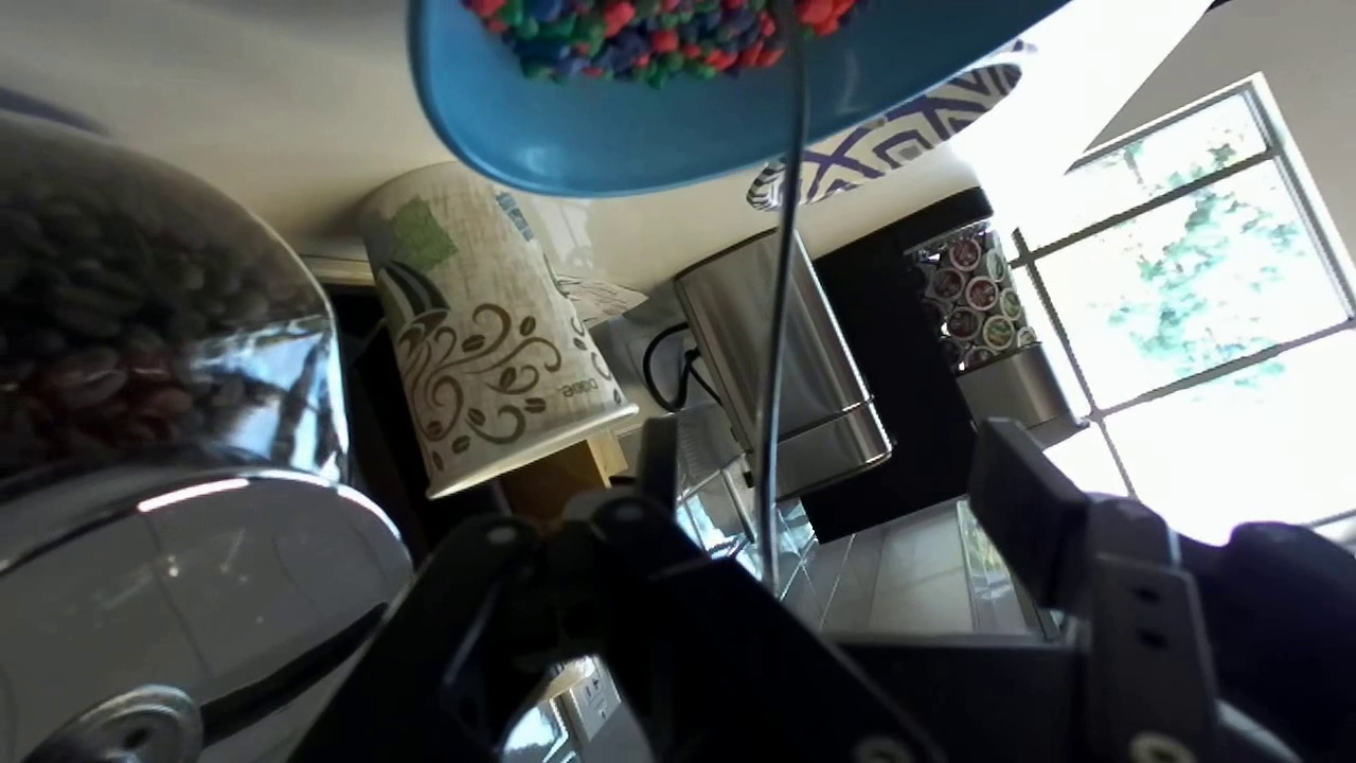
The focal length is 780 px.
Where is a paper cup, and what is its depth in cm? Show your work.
Position in the image: (511, 385)
Opposite edges: (413, 173), (536, 459)
Apparent size = sqrt((536 - 413)^2 + (459 - 173)^2) = 311 px
True size ≈ 11.5 cm
Depth = focal length * true size / apparent size = 780 * 11.5 / 311 = 28.8 cm
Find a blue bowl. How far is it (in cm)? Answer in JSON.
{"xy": [590, 136], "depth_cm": 18.4}
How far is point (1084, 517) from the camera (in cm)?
12.7
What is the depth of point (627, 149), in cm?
19.3
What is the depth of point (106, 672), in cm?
12.6
